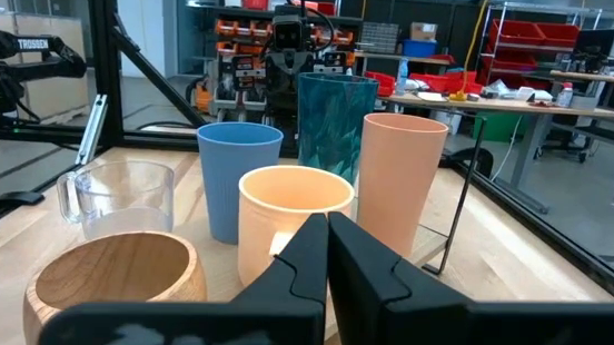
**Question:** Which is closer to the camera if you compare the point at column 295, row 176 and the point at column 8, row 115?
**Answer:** The point at column 295, row 176.

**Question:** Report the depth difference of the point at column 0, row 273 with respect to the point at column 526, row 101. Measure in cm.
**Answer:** -228.6 centimetres.

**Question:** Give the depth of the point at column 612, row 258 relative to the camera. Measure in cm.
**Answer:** 216.3 centimetres.

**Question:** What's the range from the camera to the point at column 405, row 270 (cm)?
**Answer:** 6.9 centimetres.

